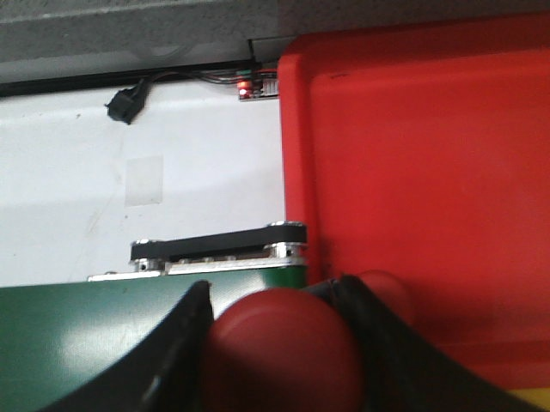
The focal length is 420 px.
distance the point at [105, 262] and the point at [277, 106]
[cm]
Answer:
17.7 cm
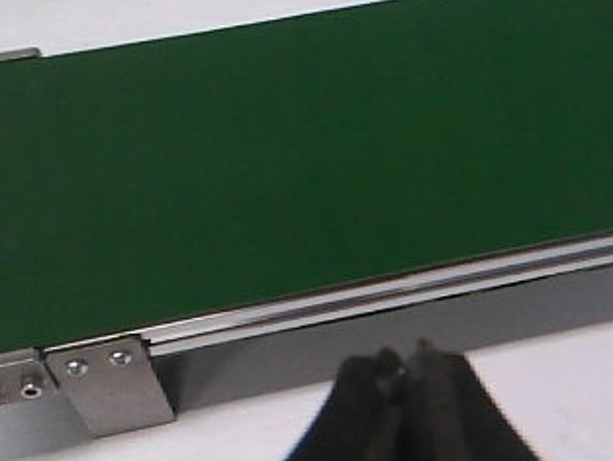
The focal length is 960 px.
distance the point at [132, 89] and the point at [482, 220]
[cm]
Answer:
16.6 cm
